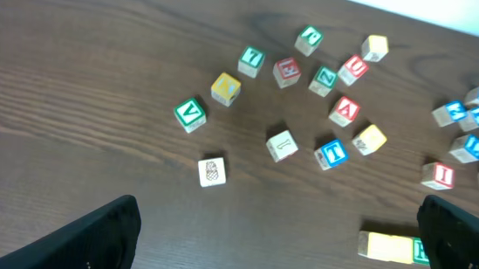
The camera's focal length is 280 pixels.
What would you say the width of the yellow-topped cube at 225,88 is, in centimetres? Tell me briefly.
The width of the yellow-topped cube at 225,88 is 3.5 centimetres.
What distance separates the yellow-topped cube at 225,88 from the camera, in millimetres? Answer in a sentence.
From the viewpoint of this photo, the yellow-topped cube at 225,88 is 388 millimetres away.
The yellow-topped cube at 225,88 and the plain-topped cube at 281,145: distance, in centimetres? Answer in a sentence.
The real-world distance between the yellow-topped cube at 225,88 and the plain-topped cube at 281,145 is approximately 10.8 centimetres.
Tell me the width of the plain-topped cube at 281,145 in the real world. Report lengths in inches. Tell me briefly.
The plain-topped cube at 281,145 has a width of 1.4 inches.
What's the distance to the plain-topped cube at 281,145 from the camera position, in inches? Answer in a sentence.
Relative to the camera, the plain-topped cube at 281,145 sits at a depth of 14.8 inches.
